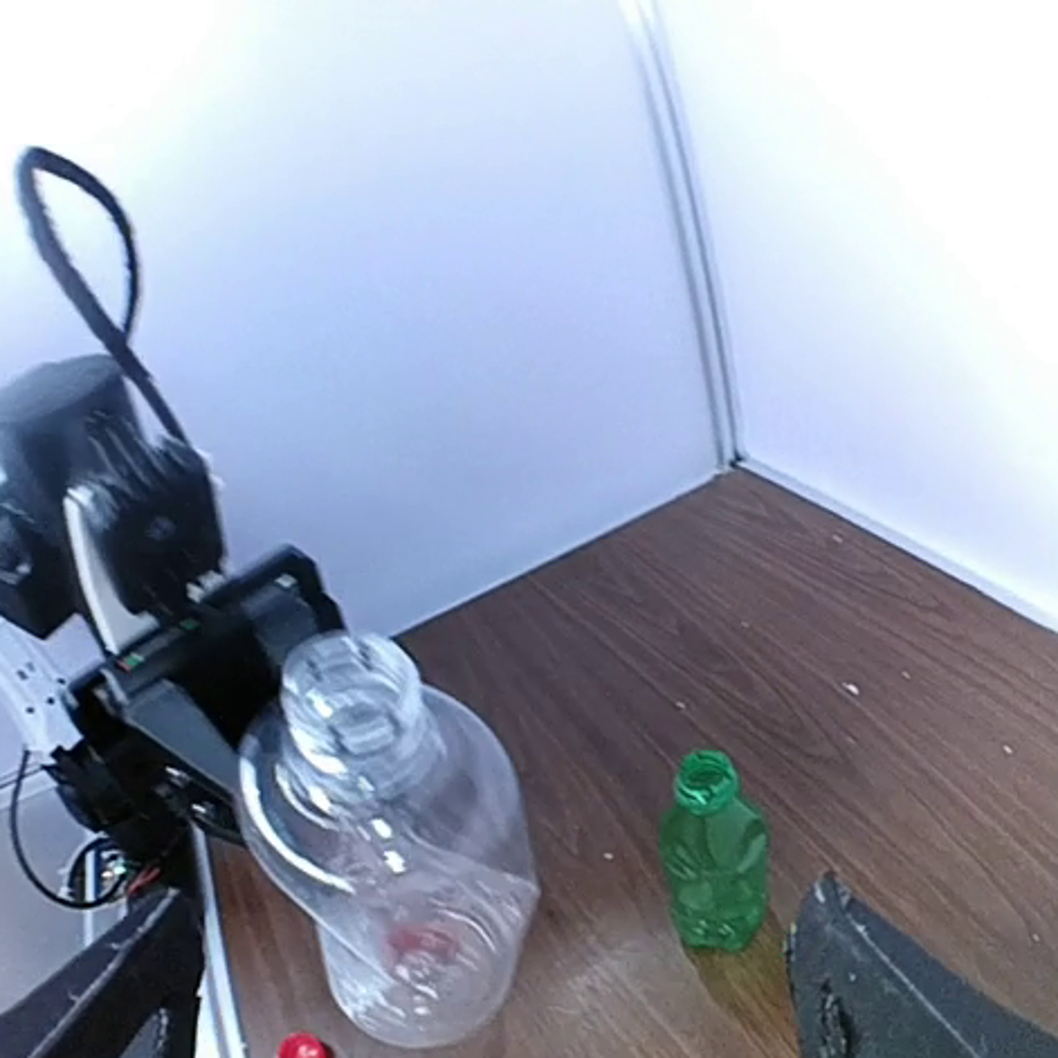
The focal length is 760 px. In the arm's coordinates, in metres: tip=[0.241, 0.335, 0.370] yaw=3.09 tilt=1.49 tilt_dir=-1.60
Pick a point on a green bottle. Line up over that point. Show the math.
Green bottle: pixel (715, 832)
Going straight down, the gripper lands: below the image
Offset right in the image ≈ 0.055 m
Offset up in the image ≈ 0.183 m
Image right, in the arm's axes = (cos(yaw), sin(yaw)) = (cos(3.09), sin(3.09)) = (-0.999, 0.052)
Image up, in the arm's axes = (-sin(yaw), cos(yaw)) = (-0.052, -0.999)
Move = offset right × image right + offset up × image up = 0.055 × (-0.999, 0.052) + 0.183 × (-0.052, -0.999) = (-0.064, -0.180) m
New position = tip + move = (0.241, 0.335) + (-0.064, -0.180) = (0.177, 0.155) m
Distance to move = √((-0.064)² + (-0.180)²) = 0.191 m
Lined up before the move (within 0.02 m)? 0.191 ≥ 0.02, so no
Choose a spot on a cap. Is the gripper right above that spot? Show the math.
Cap: pixel (306, 1045)
Going straight down, the gripper lands: below the image
Offset right in the image ≈ -0.217 m
Offset up in the image ≈ 0.146 m
Image right, in the arm's axes = (cos(yaw), sin(yaw)) = (cos(3.09), sin(3.09)) = (-0.999, 0.052)
Image up, in the arm's axes = (-sin(yaw), cos(yaw)) = (-0.052, -0.999)
Move = offset right × image right + offset up × image up = -0.217 × (-0.999, 0.052) + 0.146 × (-0.052, -0.999) = (0.209, -0.157) m
New position = tip + move = (0.241, 0.335) + (0.209, -0.157) = (0.450, 0.178) m
Distance to move = √(0.209² + (-0.157)²) = 0.261 m
Lined up (within 0.02 m)? 0.261 ≥ 0.02, so no
